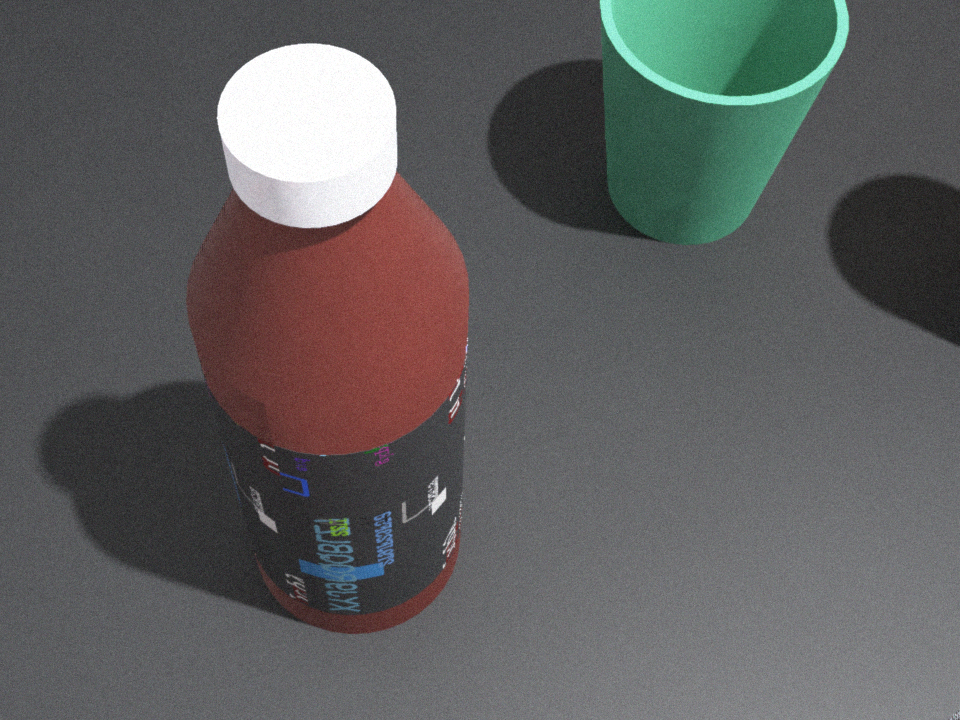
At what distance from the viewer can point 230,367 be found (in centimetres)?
27.6

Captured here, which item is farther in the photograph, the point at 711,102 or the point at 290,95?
the point at 711,102

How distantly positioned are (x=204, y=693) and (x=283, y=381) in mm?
138

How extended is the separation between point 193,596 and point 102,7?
0.726 ft

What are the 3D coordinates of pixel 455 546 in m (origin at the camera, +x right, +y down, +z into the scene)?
(-0.007, 0.050, 0.384)

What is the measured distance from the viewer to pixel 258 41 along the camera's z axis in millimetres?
490

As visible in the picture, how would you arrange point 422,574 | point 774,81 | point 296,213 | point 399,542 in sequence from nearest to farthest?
1. point 296,213
2. point 399,542
3. point 422,574
4. point 774,81

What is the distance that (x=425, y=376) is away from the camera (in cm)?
28.0

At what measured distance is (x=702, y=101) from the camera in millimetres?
379

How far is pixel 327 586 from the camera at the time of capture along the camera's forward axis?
0.356 m

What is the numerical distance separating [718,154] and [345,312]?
0.570ft

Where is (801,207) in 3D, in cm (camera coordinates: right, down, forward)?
(10.4, -4.9, 46.1)

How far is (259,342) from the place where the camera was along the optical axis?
0.882 ft

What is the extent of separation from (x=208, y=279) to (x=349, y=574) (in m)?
0.102

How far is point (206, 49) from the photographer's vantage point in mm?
488

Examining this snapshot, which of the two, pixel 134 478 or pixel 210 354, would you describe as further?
pixel 134 478

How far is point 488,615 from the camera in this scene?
0.389 metres

